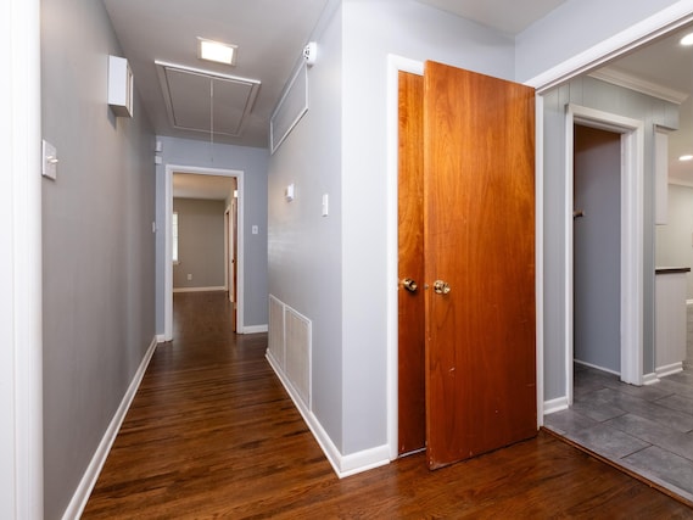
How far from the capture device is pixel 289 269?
2.60 metres

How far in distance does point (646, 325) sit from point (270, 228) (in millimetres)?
3291

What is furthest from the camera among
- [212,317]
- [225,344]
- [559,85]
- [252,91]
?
[212,317]

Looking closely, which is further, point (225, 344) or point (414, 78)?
point (225, 344)

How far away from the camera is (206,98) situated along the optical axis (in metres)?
3.00

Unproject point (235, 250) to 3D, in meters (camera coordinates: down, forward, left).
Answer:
(-0.13, 4.60, 1.46)

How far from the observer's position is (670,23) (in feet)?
4.34

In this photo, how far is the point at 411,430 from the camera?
1817 mm

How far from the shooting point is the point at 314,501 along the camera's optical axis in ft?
4.90

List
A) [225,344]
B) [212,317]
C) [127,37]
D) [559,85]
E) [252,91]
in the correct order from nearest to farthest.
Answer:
1. [559,85]
2. [127,37]
3. [252,91]
4. [225,344]
5. [212,317]

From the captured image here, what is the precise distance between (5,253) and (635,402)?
344 centimetres

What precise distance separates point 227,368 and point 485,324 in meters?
2.42

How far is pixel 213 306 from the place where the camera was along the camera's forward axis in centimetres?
672

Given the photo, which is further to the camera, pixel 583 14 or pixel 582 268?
pixel 582 268

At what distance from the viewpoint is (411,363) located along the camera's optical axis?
5.95 ft

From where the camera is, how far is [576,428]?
2.00 m

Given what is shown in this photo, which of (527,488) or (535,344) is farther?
(535,344)

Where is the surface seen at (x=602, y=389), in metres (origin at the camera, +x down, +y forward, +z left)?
(1.00, 2.57, -1.98)

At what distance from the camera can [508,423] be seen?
186 centimetres

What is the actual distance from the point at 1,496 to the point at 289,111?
2510 mm

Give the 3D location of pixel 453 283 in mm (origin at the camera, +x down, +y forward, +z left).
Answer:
(116, 1698, -541)

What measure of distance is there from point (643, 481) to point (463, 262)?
1295 mm

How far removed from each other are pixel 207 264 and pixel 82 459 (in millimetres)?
8084
